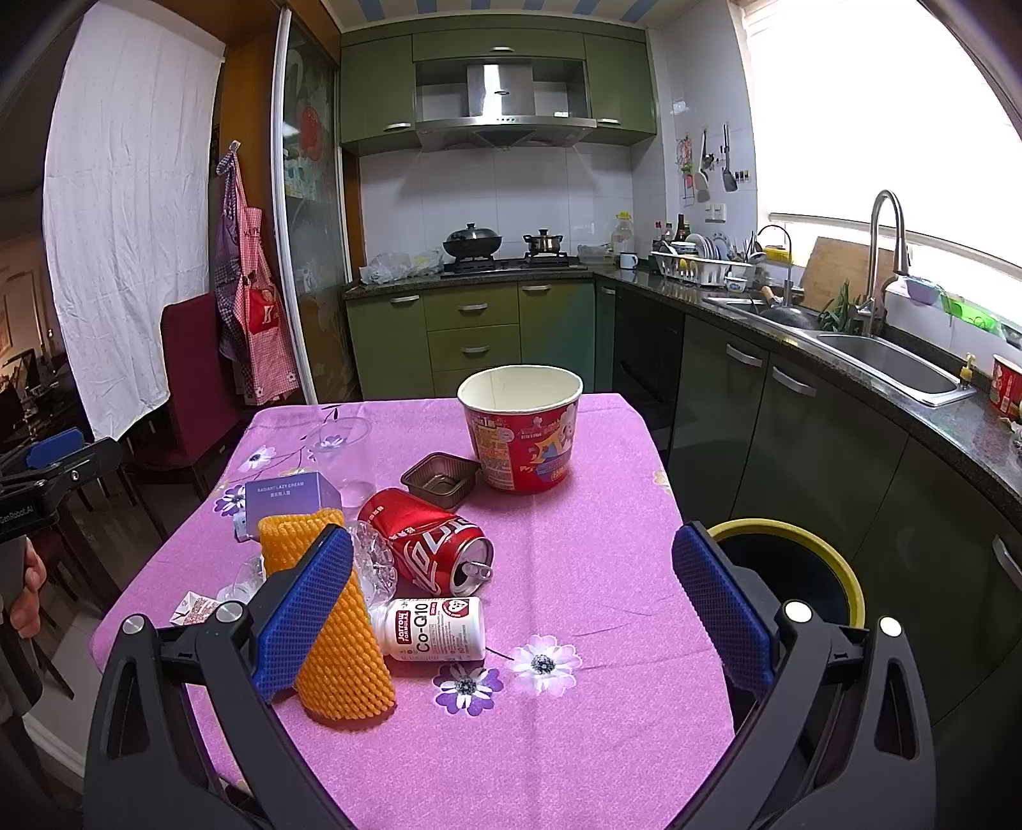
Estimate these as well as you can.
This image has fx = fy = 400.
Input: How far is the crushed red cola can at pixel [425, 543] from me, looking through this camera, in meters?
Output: 0.281
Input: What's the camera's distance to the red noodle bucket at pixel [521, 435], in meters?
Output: 0.377
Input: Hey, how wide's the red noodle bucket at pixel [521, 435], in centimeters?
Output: 10.8
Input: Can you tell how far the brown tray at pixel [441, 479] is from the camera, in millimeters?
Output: 430
